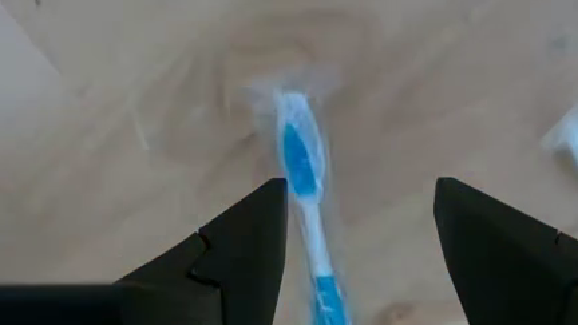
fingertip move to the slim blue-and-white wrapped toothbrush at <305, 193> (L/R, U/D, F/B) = 1.5 cm left, 2.2 cm down and 3.7 cm forward
